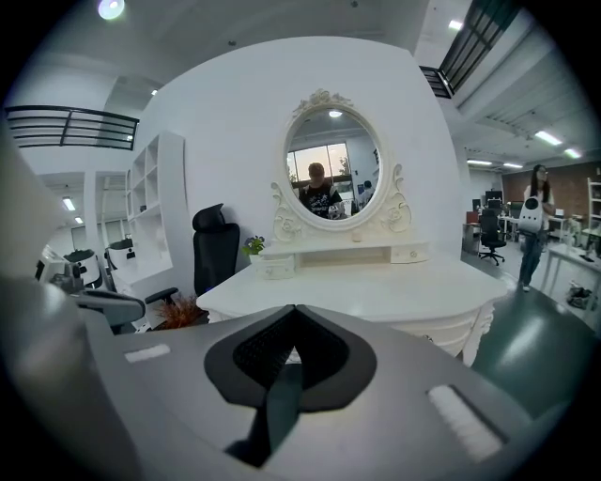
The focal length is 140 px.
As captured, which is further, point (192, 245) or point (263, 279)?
point (192, 245)

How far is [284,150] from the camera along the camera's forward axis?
628mm

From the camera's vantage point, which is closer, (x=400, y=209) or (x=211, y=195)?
(x=400, y=209)

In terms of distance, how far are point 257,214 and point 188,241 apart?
742 millimetres

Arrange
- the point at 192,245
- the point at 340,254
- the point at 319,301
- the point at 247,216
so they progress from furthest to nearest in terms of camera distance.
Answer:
the point at 192,245
the point at 247,216
the point at 340,254
the point at 319,301

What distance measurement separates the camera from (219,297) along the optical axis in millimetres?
435

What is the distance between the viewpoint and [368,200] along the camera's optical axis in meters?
0.604

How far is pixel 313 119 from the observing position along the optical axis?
1.937 ft

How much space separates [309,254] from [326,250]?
0.307 feet

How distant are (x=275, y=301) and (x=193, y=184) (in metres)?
1.175

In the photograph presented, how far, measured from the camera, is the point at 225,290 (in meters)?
0.478

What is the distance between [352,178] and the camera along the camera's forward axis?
0.617 metres

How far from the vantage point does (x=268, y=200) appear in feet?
2.570

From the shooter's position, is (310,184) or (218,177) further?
(218,177)

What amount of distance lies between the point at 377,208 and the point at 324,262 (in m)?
0.342

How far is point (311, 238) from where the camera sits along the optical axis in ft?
2.214

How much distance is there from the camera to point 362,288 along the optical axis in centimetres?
38.1

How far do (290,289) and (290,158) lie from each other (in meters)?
0.608

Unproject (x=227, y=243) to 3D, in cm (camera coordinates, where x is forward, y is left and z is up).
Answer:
(78.7, 41.9, -3.8)

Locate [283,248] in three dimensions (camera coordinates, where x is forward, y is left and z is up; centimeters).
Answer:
(64.5, 7.1, -5.1)

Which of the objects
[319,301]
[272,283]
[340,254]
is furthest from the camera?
[340,254]

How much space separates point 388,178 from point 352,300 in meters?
0.526

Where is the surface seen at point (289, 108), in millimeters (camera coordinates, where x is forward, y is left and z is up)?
(623, 49, 712)
